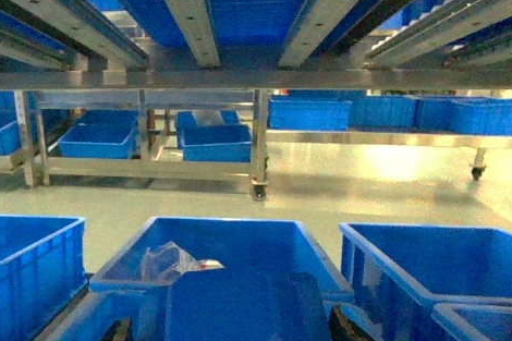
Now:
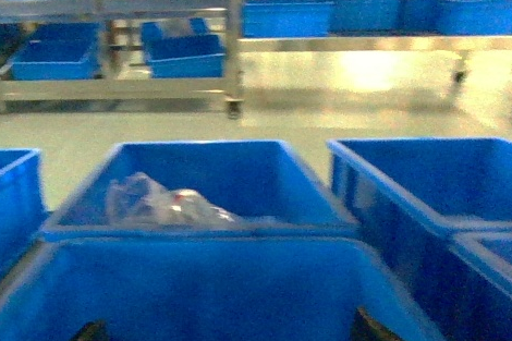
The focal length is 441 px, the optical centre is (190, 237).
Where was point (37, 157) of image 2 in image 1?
[83, 224]
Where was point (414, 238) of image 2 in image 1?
[407, 308]
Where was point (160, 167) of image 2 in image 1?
[189, 239]
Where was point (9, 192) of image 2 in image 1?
[57, 253]
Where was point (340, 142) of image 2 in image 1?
[350, 225]
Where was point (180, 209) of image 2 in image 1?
hidden
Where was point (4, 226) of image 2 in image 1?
[51, 281]
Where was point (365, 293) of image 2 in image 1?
out of view
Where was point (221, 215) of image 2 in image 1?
hidden
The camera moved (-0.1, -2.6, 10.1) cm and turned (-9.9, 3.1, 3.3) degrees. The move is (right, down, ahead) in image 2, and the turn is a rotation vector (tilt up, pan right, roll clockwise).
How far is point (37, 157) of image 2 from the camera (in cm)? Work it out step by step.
In image 1: (83, 224)
Lens distortion: small
Corrected for the turn = (83, 224) rotated by (9.9, -3.1, -3.3) degrees = (52, 153)
Disparity in x = 52 - 37 = 15 px
Pixels from centre = 52 - 190 = -138 px
Depth = (focal length · move right - pixels from centre · move ahead) / disparity = (441 · (-0.1) - (-138) · 10.1) / 15 = (-44.1 - (-1393.8)) / 15 = 1349.7 / 15 = 90.0 cm
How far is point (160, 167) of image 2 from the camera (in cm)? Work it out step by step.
In image 1: (189, 239)
Lens distortion: small
Corrected for the turn = (189, 239) rotated by (9.9, -3.1, -3.3) degrees = (163, 163)
Disparity in y = 163 - 167 = -4 px, too small to triangulate
Estimated depth ≈ 90.0 cm
